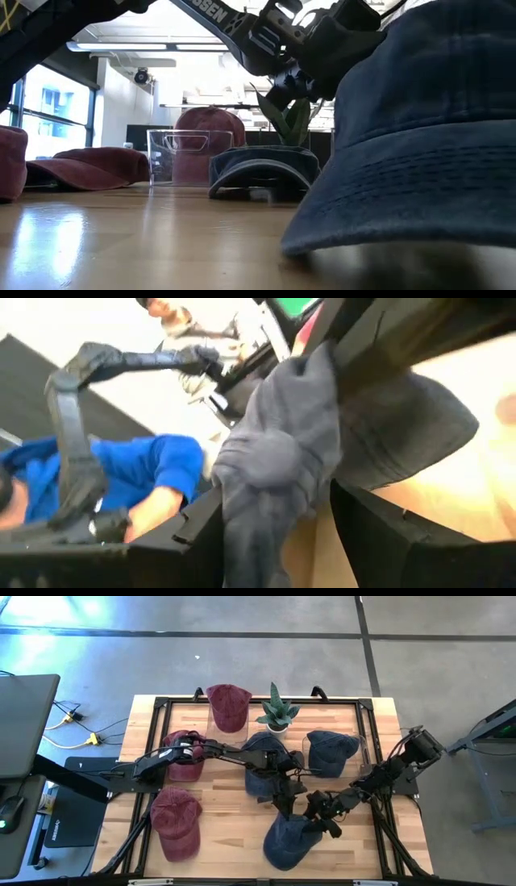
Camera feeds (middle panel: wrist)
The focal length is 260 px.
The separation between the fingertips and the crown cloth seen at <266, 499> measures one inch.
